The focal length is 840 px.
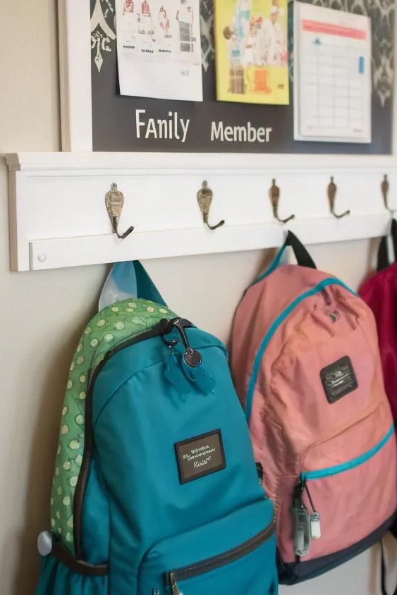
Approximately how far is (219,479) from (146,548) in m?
0.16

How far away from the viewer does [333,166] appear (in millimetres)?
1701

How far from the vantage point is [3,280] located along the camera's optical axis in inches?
50.3

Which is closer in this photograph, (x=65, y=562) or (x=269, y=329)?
(x=65, y=562)

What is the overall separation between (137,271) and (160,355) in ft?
0.76

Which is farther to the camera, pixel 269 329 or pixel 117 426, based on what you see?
pixel 269 329

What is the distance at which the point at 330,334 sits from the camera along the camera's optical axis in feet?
5.10

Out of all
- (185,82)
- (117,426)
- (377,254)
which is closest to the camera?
(117,426)

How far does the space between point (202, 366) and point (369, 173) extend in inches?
28.8

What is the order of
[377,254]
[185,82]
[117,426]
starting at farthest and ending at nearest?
[377,254]
[185,82]
[117,426]

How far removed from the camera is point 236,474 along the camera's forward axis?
51.9 inches

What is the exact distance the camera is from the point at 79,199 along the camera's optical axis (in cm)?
132

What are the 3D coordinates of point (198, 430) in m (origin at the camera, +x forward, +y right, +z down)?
(1.26, 0.00, 0.20)

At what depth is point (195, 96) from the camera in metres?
1.46

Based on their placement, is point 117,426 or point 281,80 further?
point 281,80

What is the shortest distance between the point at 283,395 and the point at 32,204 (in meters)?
0.56

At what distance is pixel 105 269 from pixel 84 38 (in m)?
0.37

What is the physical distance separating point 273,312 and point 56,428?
448 millimetres

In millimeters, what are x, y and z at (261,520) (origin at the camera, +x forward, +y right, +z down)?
(1337, 102, 355)

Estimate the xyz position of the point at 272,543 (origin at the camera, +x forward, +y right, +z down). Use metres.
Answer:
(1.35, 0.12, 0.40)

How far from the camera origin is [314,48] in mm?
1649

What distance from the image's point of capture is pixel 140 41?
4.49 ft

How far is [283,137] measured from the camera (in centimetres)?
162
